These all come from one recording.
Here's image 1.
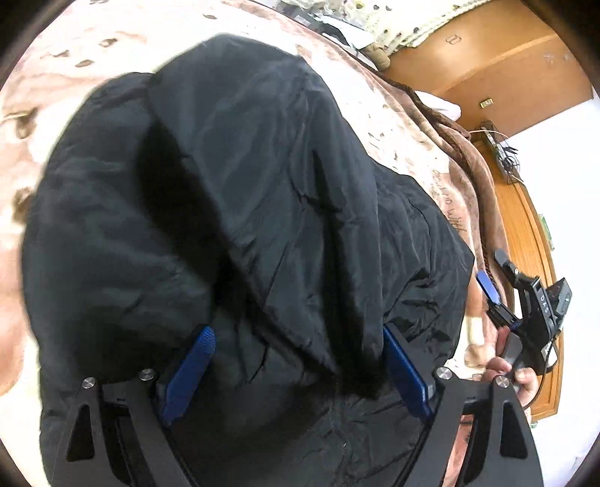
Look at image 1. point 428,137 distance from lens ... 25.3 in.
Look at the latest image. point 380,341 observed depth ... 4.1 in.
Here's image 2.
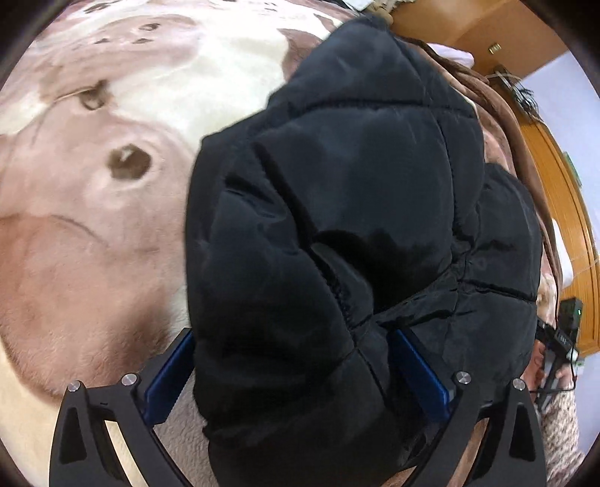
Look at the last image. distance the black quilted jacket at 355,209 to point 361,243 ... 0.5 in.
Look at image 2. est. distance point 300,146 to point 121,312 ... 4.8 in.
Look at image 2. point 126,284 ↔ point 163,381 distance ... 2.6 in.
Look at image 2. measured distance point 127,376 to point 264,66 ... 11.4 in.
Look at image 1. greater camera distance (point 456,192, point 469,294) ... Point 456,192.
